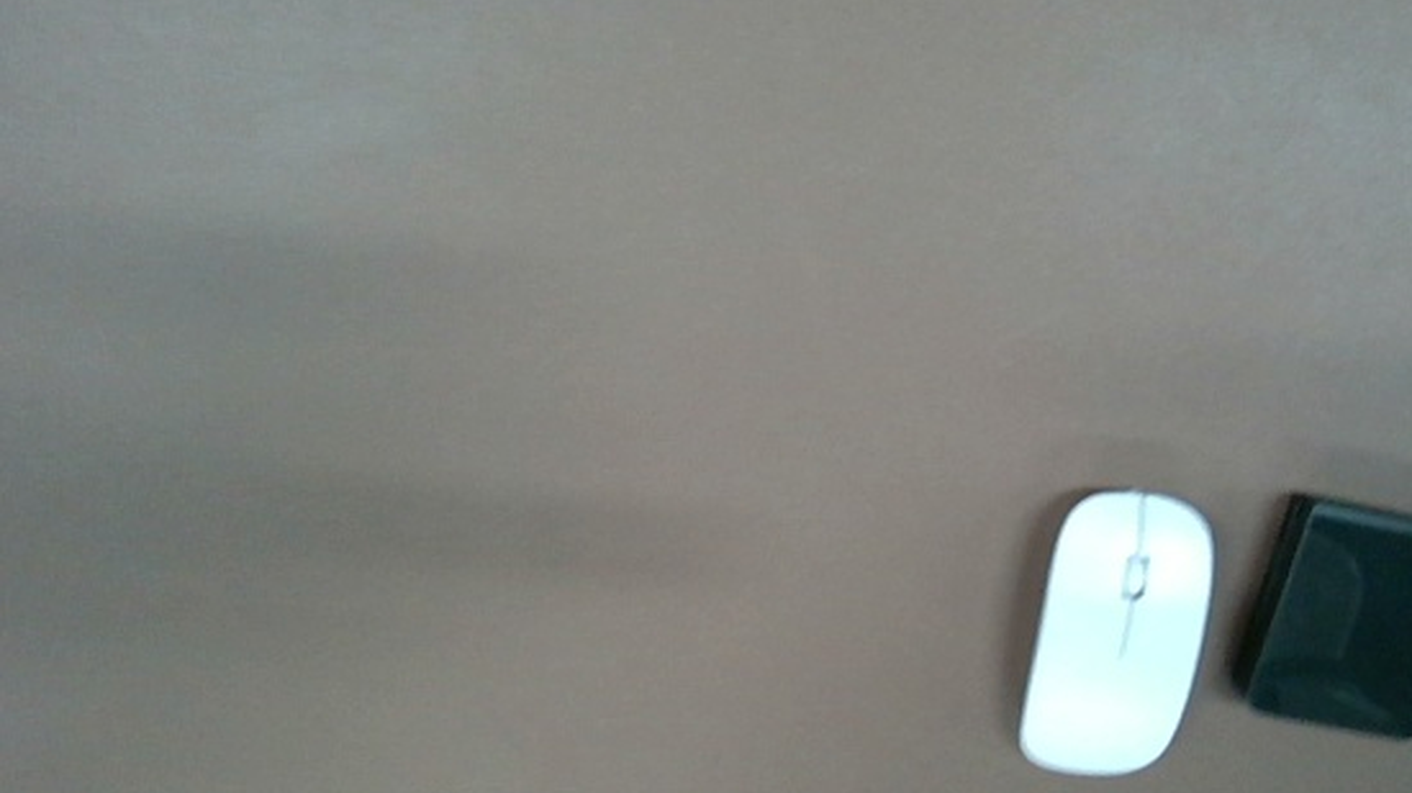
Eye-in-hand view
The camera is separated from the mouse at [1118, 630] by 35.0 cm.
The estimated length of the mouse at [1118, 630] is 10.8 cm.
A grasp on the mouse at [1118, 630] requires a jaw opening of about 5.8 cm.
